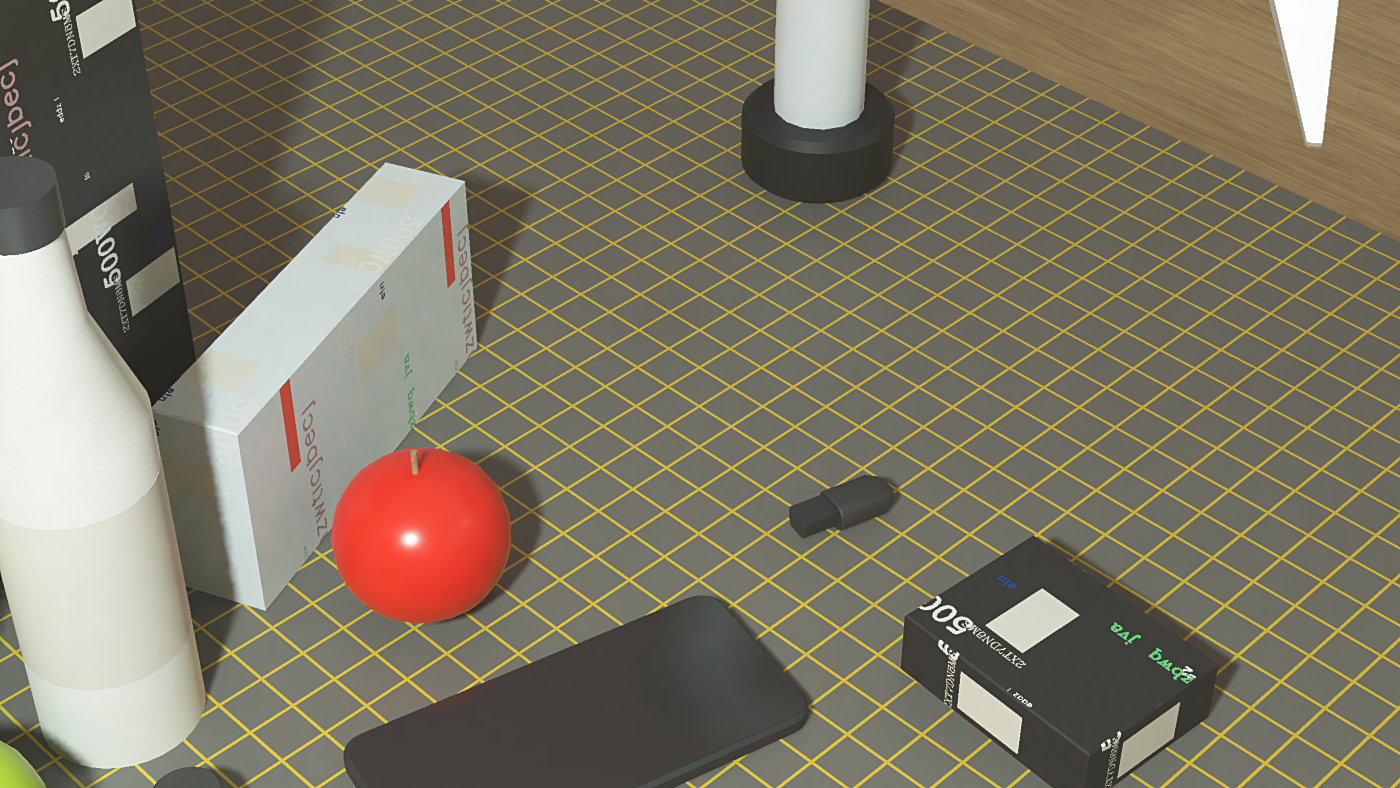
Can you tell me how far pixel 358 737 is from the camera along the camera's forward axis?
822mm

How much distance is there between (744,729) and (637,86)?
1.526 ft

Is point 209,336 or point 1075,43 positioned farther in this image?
point 1075,43

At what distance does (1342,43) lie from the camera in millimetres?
3064

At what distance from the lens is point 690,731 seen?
2.705ft

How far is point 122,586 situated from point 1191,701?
1.242 ft

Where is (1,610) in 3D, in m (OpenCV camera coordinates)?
(-0.270, 0.084, 0.885)

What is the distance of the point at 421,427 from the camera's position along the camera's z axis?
0.973m

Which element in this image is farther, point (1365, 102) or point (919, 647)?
point (1365, 102)

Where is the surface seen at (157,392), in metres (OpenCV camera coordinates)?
(-0.224, -0.001, 0.944)

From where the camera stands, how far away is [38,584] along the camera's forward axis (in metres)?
0.767

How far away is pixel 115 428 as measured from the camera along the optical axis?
2.436 feet

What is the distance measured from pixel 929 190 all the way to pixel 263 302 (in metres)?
0.366

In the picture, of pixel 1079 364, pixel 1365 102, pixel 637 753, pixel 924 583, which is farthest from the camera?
pixel 1365 102

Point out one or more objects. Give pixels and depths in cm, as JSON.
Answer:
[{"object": "phone", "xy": [598, 713], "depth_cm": 83.1}]

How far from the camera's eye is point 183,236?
1.084 metres

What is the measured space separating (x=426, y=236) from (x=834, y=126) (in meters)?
0.244

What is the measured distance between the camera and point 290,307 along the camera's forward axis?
88.9 centimetres
